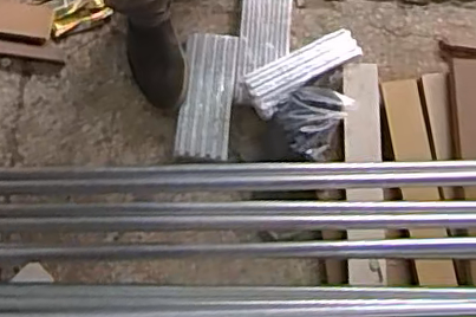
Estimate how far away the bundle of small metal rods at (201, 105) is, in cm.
118.1
